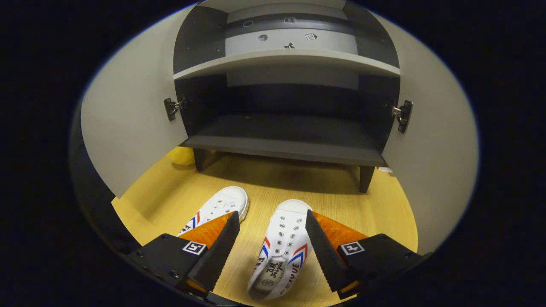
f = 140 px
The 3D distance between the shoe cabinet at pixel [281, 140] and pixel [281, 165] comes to 12.7 centimeters.
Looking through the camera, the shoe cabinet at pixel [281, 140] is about 27.1 centimeters away.
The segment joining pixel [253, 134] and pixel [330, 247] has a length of 27.8 centimeters.
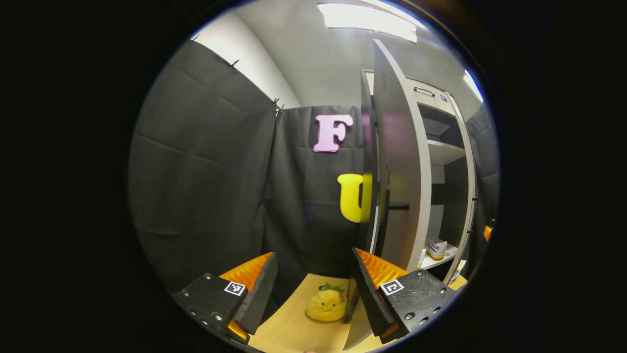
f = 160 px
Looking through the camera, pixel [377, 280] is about 8.3 centimeters away.
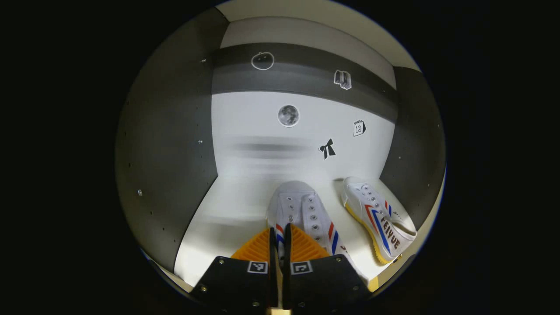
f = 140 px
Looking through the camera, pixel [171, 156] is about 14.2 centimeters away.
